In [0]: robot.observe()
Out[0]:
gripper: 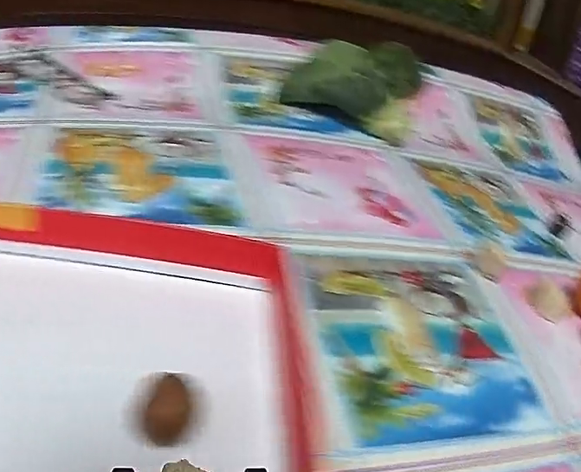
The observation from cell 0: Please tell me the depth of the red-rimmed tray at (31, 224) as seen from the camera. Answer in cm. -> The camera is 22.4 centimetres from the red-rimmed tray at (31, 224).
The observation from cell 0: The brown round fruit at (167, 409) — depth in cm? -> About 16.5 centimetres.
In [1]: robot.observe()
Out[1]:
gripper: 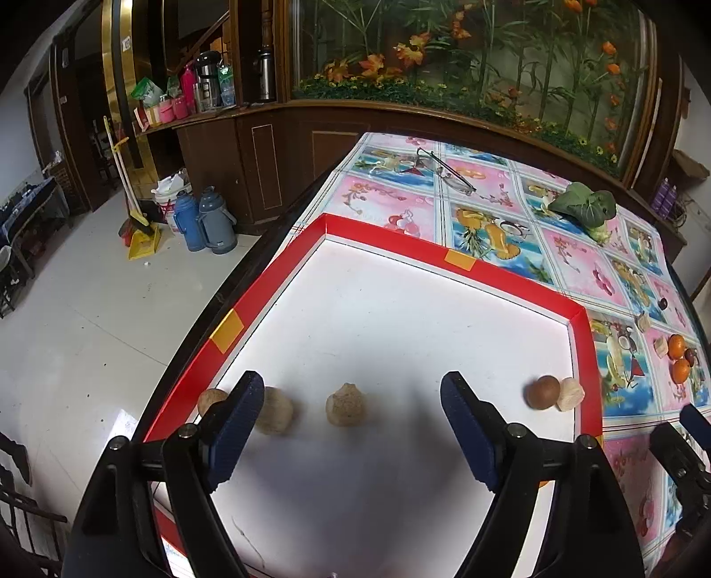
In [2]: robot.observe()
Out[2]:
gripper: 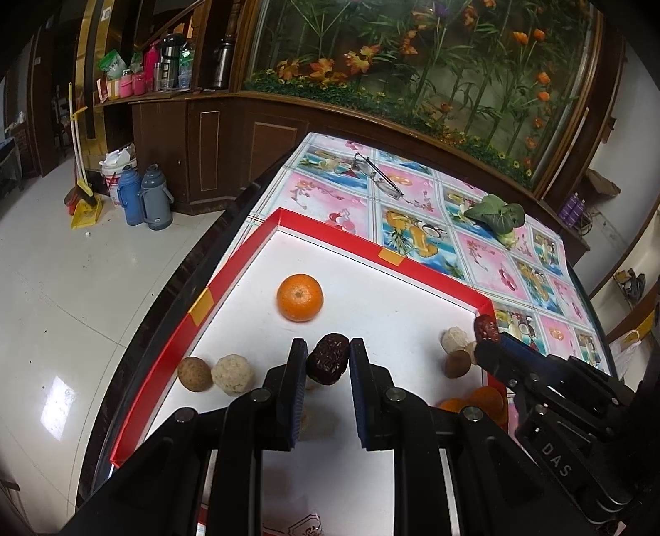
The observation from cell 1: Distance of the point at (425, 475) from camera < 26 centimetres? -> Yep
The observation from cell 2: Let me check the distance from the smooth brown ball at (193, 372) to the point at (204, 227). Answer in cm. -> ~134.6 centimetres
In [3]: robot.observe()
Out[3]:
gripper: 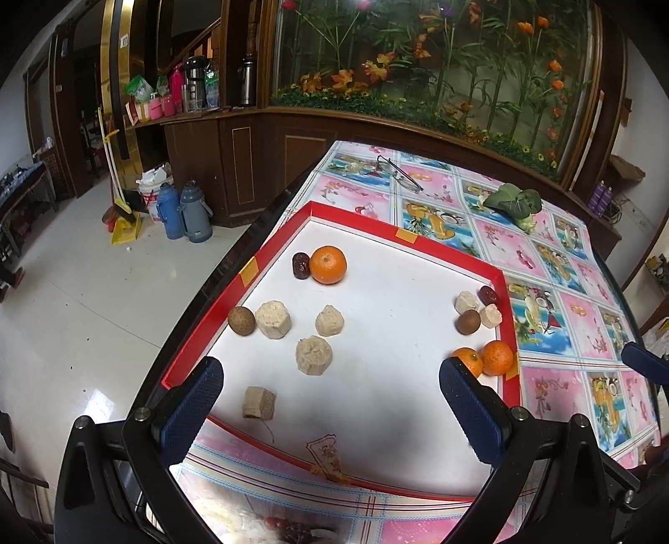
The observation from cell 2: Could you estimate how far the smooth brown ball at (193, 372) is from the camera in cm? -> 12.4 centimetres from the camera.
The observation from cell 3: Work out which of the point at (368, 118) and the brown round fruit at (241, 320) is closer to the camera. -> That's the brown round fruit at (241, 320).
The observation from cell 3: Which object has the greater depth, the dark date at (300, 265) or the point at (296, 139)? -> It would be the point at (296, 139).
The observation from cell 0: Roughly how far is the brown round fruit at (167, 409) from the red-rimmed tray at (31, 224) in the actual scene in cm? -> Approximately 11.7 centimetres.
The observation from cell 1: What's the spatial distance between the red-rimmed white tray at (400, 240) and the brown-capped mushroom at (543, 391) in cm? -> They're about 15.7 centimetres apart.
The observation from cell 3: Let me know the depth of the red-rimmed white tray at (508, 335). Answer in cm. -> Depth: 20.6 centimetres.
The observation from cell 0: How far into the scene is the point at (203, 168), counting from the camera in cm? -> Looks like 34.7 centimetres.
